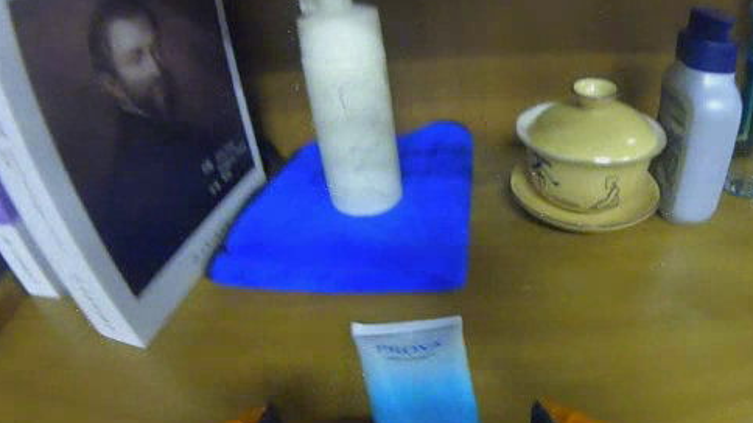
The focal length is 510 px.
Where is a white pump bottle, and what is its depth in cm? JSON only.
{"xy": [347, 73], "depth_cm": 23.9}
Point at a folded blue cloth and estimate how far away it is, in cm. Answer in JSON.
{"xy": [353, 223], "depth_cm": 27.0}
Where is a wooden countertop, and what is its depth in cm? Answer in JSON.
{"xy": [730, 355], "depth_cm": 18.4}
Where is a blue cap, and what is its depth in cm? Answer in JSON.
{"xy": [708, 47], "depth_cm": 20.9}
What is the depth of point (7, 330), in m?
0.23
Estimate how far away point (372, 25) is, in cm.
23.5
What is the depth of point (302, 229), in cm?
26.7
